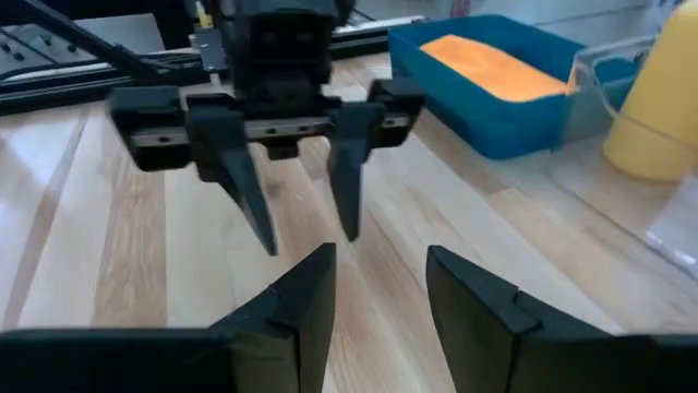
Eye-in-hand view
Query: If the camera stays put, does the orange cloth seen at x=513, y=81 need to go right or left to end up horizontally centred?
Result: Left
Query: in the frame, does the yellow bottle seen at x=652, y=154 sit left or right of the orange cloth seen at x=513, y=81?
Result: Right
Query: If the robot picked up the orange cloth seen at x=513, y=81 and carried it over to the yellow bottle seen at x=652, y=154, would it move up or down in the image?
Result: Down
